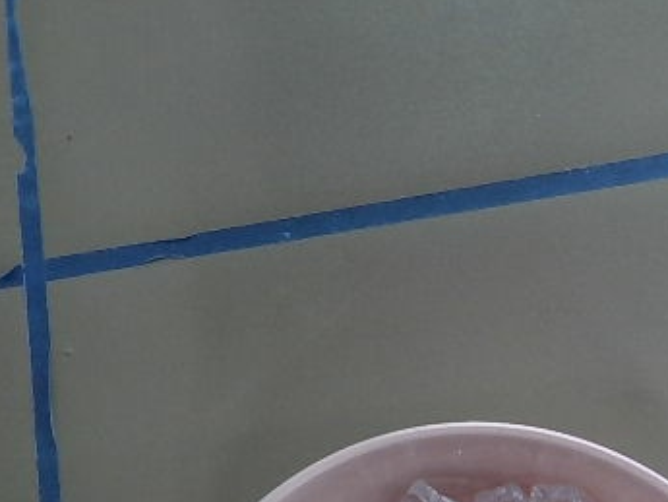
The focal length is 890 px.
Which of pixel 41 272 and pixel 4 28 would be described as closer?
pixel 41 272

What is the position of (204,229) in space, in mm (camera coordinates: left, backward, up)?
(56, -396, 9)

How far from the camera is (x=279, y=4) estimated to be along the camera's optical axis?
410 millimetres

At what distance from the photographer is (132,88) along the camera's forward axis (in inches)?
16.39

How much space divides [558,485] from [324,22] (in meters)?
0.23

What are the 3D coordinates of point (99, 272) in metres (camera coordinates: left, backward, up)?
(0.102, -0.402, -0.010)

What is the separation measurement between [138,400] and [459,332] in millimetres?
140

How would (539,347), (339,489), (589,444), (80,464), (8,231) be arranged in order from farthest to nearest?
1. (8,231)
2. (80,464)
3. (539,347)
4. (339,489)
5. (589,444)

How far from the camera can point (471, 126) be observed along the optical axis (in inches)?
14.99

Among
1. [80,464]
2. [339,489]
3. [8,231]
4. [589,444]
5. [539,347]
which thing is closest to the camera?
[589,444]

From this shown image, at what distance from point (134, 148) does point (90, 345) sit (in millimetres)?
89

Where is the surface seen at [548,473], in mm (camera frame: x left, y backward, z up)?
(-71, -286, -73)

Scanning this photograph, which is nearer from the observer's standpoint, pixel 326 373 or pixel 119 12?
pixel 326 373

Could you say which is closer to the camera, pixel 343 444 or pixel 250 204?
pixel 343 444

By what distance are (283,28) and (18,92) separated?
125mm

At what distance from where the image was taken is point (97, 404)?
391 millimetres

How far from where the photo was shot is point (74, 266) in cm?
40.5

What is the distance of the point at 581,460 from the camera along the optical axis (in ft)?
0.85

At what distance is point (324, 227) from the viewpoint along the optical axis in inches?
15.17

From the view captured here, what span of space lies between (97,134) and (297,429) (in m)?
0.16

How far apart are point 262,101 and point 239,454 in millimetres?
153

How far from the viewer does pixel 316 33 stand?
1.323ft

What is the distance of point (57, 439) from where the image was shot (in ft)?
1.28
